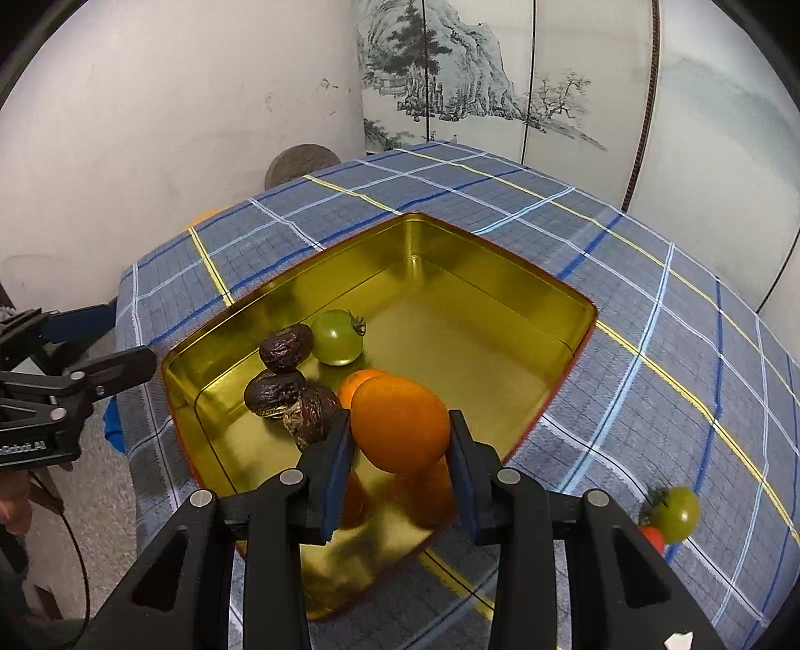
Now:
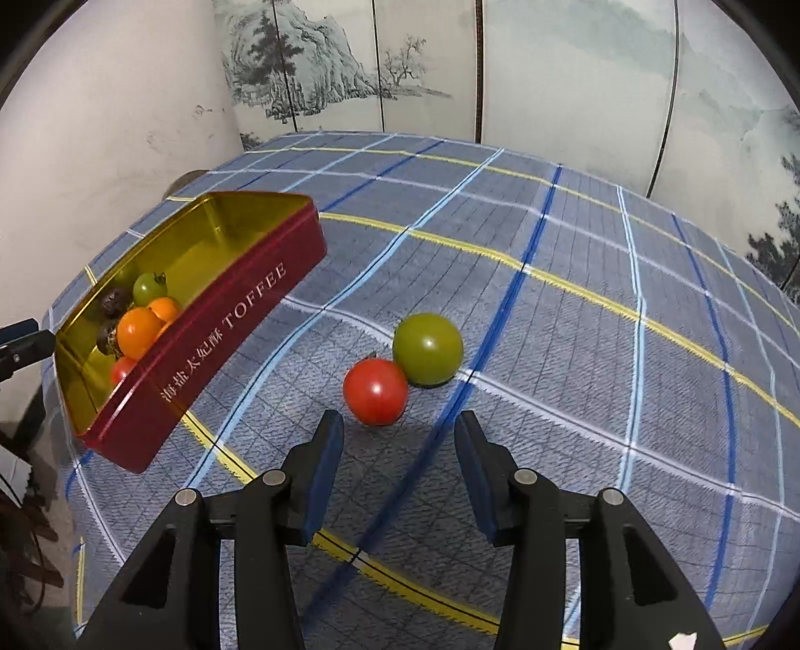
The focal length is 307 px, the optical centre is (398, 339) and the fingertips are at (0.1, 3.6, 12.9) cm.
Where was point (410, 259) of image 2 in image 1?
[646, 396]
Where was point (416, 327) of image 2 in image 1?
[677, 500]
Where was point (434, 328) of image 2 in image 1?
[688, 503]
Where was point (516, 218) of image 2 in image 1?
[706, 355]
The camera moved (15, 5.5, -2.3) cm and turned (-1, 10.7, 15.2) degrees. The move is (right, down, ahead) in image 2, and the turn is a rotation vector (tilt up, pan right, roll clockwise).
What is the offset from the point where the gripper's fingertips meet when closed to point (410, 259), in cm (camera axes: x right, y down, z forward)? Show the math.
Match in image 1: (646, 396)
Lens distortion: too large to triangulate
Depth ≈ 23.1 cm
Right of the camera ≈ 1.0 cm
Down from the camera ≈ -6.2 cm
Offset = (right, down, depth) - fingertips = (1.0, -6.2, 23.1) - (0.1, 3.6, 12.9) = (0.9, -9.8, 10.2) cm
Between the fingers? no
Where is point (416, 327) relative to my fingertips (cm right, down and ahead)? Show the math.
Match in image 1: (677, 500)
Lens distortion: too large to triangulate
Depth ≈ 14.5 cm
Right of the camera = (x - centre x) × depth / focal length = (416 - 398) × 14.5 / 307 = 0.9 cm
Down from the camera = (y - centre y) × depth / focal length = (327 - 339) × 14.5 / 307 = -0.6 cm
Offset = (right, down, depth) - fingertips = (0.9, -0.6, 14.5) - (0.1, 3.6, 12.9) = (0.8, -4.2, 1.6) cm
Between the fingers? no
